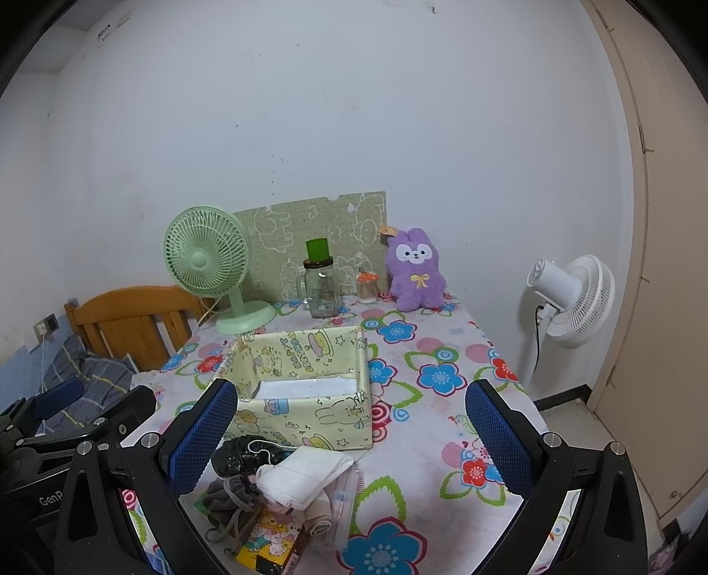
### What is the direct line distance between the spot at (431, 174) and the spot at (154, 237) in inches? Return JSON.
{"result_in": 34.7}

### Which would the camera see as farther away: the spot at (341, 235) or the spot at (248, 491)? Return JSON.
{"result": "spot at (341, 235)"}

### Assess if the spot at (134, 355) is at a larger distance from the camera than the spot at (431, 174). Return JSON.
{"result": true}

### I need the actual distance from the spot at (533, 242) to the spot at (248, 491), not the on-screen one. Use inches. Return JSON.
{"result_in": 36.9}

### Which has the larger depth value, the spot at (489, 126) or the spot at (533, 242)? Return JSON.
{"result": "spot at (533, 242)"}

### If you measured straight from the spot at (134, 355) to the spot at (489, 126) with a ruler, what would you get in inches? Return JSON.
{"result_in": 59.9}

